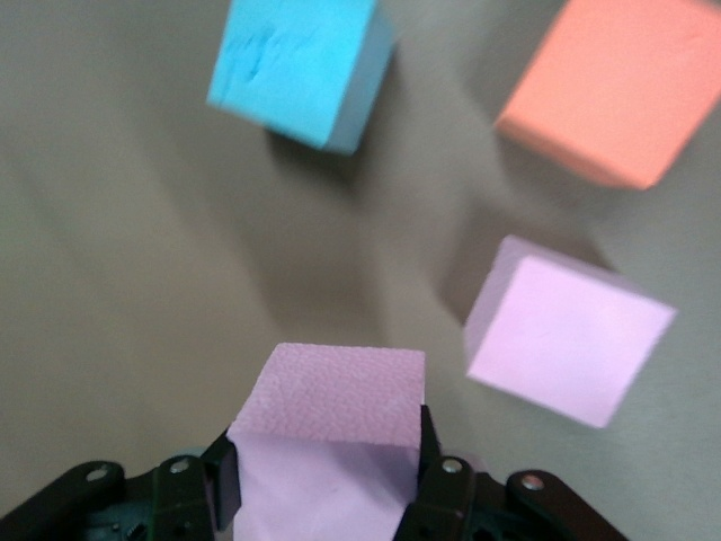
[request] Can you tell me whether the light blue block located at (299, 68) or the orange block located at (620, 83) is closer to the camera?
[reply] the orange block
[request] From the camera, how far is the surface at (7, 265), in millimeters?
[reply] 313 millimeters
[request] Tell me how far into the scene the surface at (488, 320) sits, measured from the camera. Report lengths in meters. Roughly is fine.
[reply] 0.20 meters
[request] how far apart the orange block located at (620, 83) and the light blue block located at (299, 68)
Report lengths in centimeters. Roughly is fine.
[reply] 12 centimeters
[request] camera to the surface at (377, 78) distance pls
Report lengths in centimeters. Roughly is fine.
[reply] 22 centimeters
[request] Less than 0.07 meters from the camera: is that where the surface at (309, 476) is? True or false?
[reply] false
